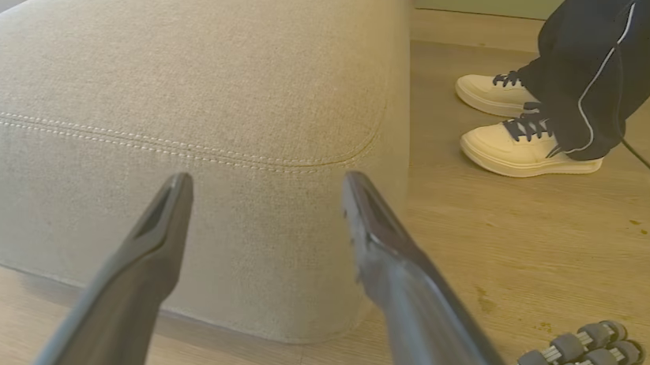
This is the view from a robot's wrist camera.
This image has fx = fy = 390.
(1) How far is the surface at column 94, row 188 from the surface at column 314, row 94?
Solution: roughly 20.8cm
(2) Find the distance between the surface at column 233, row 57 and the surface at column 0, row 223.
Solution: roughly 30.7cm
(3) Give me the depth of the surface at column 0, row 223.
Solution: roughly 37.7cm
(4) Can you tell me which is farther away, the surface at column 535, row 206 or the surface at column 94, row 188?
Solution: the surface at column 535, row 206
